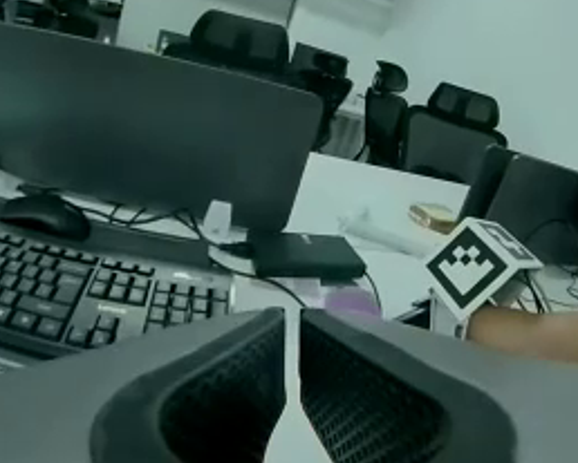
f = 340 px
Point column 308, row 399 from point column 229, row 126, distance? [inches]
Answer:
16.3
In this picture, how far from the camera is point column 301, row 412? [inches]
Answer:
12.8
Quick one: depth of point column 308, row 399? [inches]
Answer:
4.6
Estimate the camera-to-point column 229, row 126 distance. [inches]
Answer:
18.2
